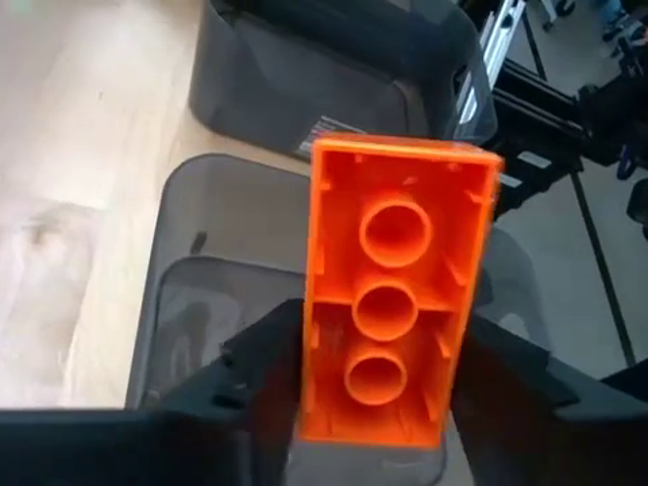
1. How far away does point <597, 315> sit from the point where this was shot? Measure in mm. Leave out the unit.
1731
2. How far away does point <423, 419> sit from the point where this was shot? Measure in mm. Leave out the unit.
95
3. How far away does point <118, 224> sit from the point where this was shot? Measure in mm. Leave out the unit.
231
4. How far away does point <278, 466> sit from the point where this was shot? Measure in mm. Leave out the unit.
78
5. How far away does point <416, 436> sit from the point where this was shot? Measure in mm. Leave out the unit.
94
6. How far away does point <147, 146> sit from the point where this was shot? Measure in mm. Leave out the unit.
259
